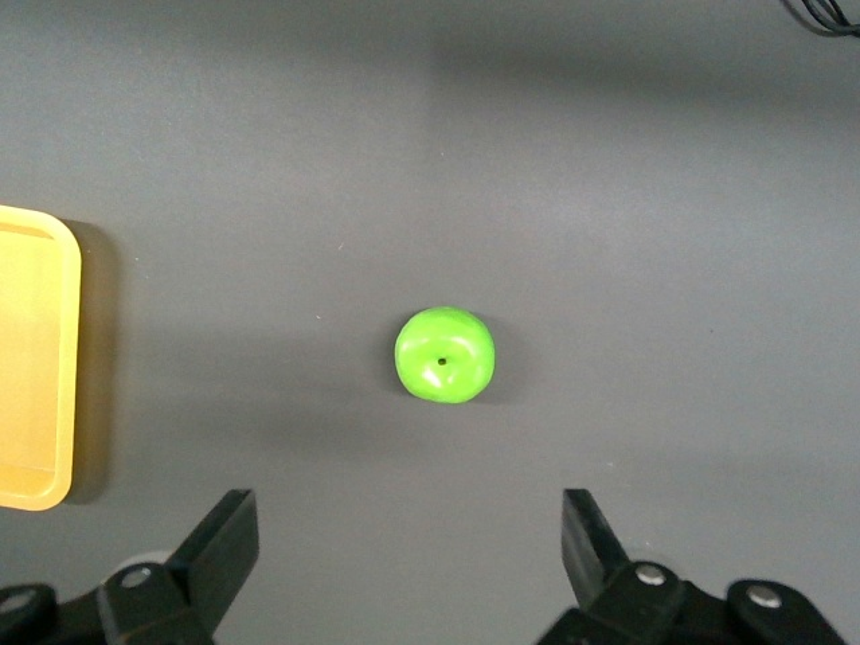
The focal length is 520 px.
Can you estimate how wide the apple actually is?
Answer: 74 millimeters
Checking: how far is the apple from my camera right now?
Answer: 380 millimeters
